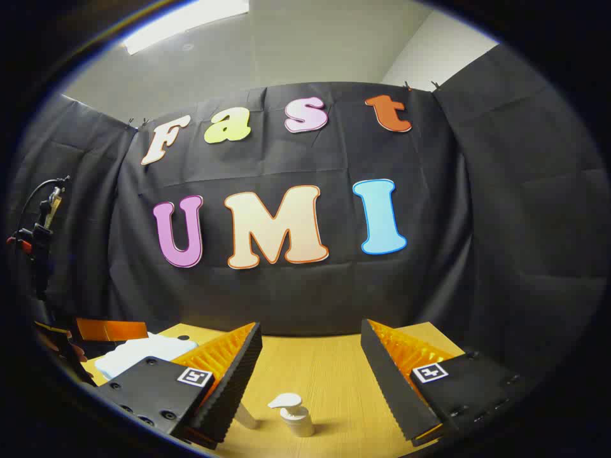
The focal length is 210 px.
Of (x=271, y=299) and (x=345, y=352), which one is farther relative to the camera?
(x=271, y=299)

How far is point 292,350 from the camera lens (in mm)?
609

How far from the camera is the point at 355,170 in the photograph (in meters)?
0.751

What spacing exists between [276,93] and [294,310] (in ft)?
3.772

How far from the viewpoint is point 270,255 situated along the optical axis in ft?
2.339

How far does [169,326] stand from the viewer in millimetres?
706

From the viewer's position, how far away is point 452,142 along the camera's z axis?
2.324 feet

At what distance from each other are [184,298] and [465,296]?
1230mm

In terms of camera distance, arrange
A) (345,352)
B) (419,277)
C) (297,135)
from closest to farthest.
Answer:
(345,352) < (419,277) < (297,135)

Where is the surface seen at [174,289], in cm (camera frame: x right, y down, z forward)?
(-57.1, 28.7, 70.8)

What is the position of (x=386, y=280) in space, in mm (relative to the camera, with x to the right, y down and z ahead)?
(294, 209, 672)

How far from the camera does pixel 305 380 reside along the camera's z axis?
42.3cm

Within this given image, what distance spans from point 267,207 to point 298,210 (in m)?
0.119

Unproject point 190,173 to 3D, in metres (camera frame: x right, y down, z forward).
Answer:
(-0.502, -0.280, 0.757)

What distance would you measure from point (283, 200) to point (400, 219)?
44.8 cm

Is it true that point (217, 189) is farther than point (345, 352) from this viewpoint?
Yes

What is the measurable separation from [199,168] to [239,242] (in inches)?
16.28

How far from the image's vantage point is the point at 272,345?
2.119 feet

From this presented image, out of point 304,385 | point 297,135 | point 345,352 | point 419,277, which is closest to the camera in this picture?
point 304,385

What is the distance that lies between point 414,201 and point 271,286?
0.654 metres

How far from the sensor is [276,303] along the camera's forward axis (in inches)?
27.68

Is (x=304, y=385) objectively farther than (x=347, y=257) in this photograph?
No

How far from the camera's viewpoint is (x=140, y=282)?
2.332 ft
